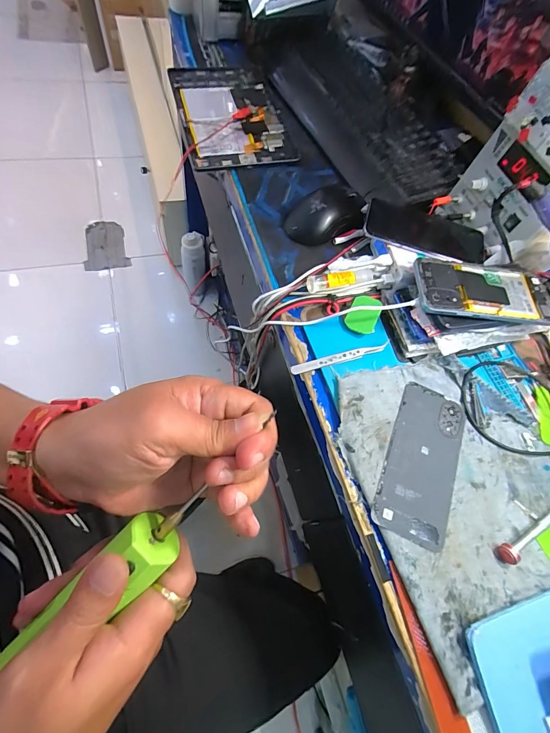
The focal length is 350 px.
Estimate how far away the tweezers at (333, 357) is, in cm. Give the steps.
Edges: (291, 371), (386, 346)
True size across the line of sight ≈ 11.2 cm
Size in pixels = √((386 − 291)² + (371 − 346)²) = 98 px
Depth = focal length × true size / size in pixels = 350 × 11.2 / 98 = 40.0 cm
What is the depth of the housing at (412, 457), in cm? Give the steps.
Edges: (441, 395), (404, 537)
True size across the line of sight ≈ 15.1 cm
Size in pixels = √((441 − 404)² + (537 − 395)²) = 147 px
Depth = focal length × true size / size in pixels = 350 × 15.1 / 147 = 36.0 cm
